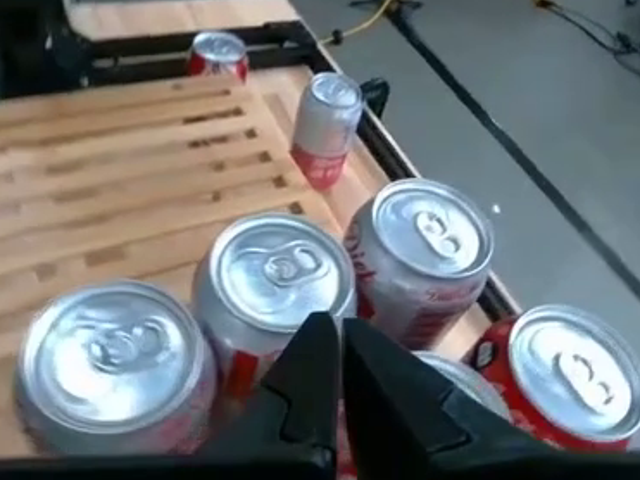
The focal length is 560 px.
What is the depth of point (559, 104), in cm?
248.1
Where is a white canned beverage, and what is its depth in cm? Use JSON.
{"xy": [275, 273], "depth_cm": 20.9}
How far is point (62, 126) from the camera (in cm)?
40.1
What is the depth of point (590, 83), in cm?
264.3
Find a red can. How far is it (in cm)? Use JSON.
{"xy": [216, 52], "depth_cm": 57.3}
